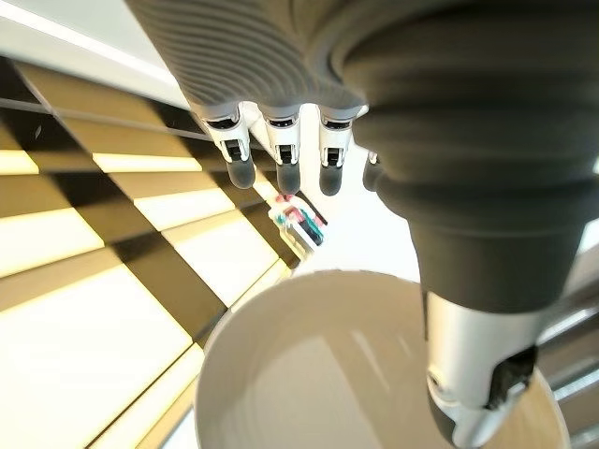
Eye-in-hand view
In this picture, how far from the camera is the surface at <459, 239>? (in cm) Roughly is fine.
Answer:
6 cm
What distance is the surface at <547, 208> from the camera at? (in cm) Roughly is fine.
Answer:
5 cm
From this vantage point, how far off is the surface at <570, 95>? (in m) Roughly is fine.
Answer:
0.05 m
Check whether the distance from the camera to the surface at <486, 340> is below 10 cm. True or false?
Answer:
true
